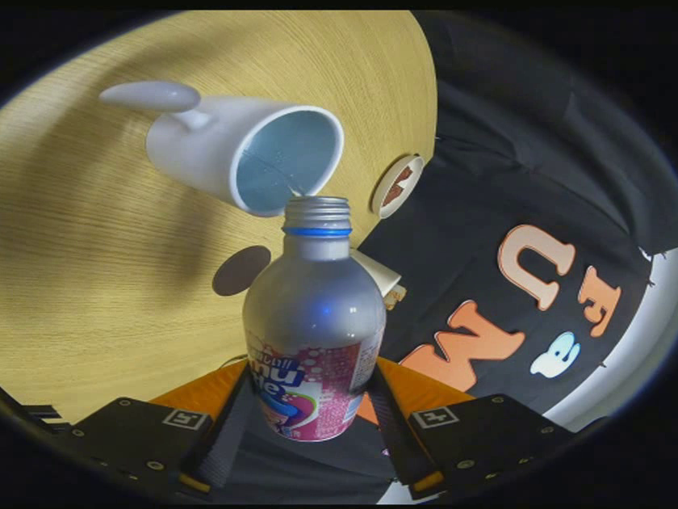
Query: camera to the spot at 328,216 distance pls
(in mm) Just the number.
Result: 101
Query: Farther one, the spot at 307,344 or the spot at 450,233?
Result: spot at 450,233
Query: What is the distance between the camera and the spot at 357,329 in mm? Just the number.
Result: 100
